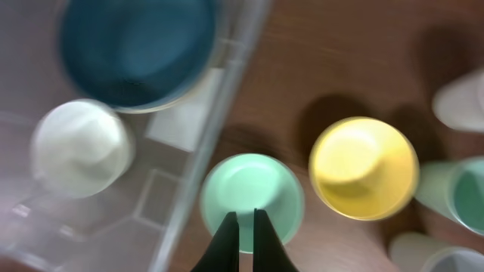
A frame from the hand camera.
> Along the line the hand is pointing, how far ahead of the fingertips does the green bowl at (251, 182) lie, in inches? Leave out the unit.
8.3
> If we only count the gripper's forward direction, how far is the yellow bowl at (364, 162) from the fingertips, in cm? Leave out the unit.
21.7
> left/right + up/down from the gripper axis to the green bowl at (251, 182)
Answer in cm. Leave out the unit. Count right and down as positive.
(1.5, 13.0)
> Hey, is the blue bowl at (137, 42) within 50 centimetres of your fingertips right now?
Yep
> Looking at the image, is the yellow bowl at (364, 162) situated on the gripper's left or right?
right
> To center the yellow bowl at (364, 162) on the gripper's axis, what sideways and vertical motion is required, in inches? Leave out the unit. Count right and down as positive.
(6.6, 4.0)
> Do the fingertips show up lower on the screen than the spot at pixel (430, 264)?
Nope
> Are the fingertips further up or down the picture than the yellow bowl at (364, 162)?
Down
